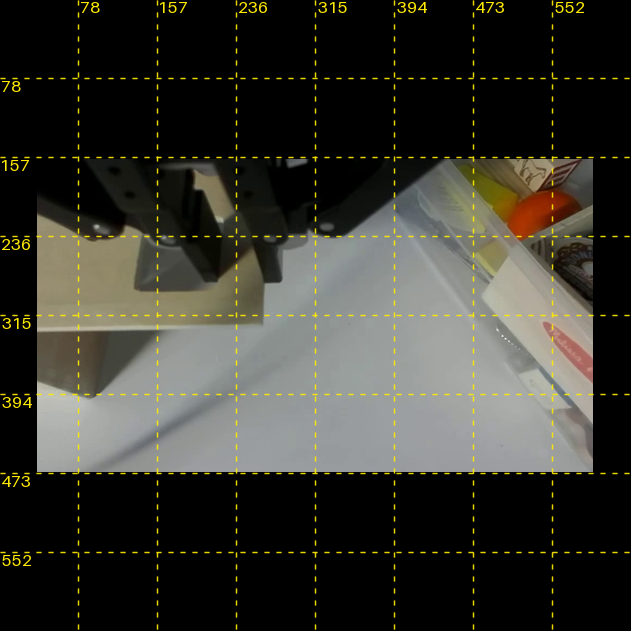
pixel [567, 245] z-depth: 9.3 in
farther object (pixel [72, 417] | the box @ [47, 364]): pixel [72, 417]
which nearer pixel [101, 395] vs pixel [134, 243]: pixel [134, 243]
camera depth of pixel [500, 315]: 10.4 in
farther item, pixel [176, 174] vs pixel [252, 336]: pixel [252, 336]
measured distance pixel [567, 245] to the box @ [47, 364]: 12.5 in
